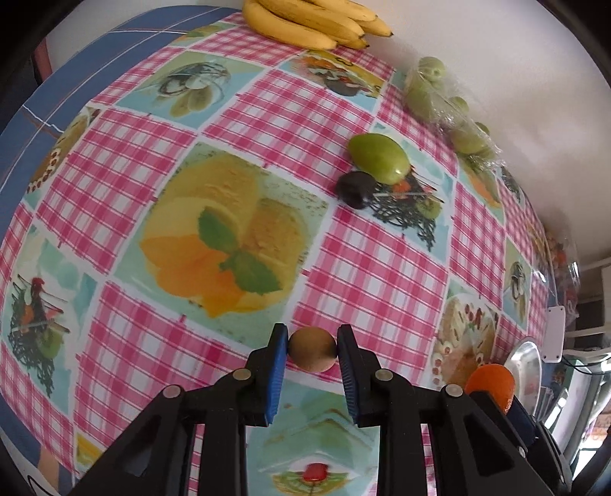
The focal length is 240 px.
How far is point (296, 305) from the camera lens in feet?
0.48

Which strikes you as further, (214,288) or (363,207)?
(363,207)

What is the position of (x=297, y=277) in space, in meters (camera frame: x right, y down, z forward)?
(-0.008, 0.006, 0.151)

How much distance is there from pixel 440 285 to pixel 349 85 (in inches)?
9.49

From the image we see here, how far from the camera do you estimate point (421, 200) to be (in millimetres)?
202

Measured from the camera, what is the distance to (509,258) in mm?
247

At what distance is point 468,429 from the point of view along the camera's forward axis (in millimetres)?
49

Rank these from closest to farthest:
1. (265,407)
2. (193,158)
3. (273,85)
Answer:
(265,407)
(193,158)
(273,85)

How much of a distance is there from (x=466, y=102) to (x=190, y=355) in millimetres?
470

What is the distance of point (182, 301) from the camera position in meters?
0.13

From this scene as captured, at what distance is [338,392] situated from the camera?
14.3 centimetres

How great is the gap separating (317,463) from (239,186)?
206 mm

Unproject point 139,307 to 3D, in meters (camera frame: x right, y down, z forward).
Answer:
(-0.104, 0.024, 0.116)

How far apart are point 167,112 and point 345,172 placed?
0.17m

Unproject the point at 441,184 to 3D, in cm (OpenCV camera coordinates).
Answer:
(14.5, -9.3, 21.8)

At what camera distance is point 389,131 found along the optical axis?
20.8cm

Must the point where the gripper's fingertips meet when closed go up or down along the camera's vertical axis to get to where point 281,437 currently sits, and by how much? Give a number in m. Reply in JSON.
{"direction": "down", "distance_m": 0.077}

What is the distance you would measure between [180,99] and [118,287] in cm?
16.8

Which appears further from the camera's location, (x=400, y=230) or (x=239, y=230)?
(x=400, y=230)

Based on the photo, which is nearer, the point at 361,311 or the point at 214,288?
the point at 214,288

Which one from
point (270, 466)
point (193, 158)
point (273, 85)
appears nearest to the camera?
point (270, 466)

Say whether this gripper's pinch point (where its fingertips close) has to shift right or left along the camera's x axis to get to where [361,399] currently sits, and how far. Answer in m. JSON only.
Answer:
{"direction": "right", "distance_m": 0.017}

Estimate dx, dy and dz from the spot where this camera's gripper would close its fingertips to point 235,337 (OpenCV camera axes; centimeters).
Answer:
(-4.4, 0.6, 0.1)

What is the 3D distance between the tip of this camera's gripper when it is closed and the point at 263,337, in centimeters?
3.0

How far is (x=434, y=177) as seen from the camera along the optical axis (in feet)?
0.71

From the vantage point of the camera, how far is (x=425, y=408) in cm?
6.2

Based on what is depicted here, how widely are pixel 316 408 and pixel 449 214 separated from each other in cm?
22.1
